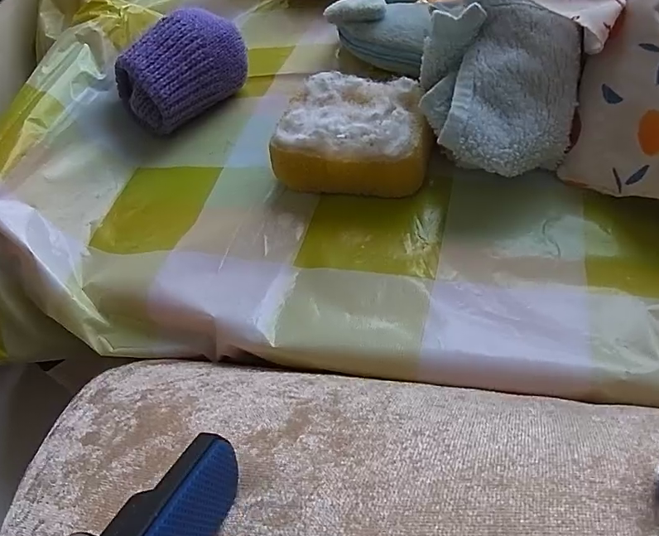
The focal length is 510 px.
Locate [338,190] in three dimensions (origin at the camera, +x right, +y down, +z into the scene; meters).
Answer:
(0.003, -0.033, 0.216)

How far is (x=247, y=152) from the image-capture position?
0.251 metres

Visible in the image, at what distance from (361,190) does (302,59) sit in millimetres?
130

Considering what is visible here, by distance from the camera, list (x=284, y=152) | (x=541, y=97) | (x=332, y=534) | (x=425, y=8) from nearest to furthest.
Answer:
(x=332, y=534) < (x=541, y=97) < (x=284, y=152) < (x=425, y=8)

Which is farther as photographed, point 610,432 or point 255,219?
point 255,219

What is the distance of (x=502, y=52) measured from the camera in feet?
0.603

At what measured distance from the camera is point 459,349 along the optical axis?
167 millimetres

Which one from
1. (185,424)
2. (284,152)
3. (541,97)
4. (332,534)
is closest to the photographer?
(332,534)

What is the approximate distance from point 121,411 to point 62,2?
0.287 m

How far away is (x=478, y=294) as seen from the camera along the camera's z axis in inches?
7.03

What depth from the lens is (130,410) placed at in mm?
154

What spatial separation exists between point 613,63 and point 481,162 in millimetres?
70

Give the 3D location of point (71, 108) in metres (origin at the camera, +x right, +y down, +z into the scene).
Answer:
(-0.146, -0.086, 0.246)

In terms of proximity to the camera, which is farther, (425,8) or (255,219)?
(425,8)

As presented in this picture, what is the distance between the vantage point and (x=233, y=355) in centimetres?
18.7

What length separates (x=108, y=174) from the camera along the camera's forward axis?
25.4 centimetres

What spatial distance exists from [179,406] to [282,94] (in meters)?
0.185

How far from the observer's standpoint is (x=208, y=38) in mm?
238

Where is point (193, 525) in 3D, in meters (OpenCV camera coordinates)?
(-0.032, 0.053, 0.097)

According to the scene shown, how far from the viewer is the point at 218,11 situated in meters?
0.342

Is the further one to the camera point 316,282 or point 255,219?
point 255,219

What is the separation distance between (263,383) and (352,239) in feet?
0.237

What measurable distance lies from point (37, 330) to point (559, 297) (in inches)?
9.19
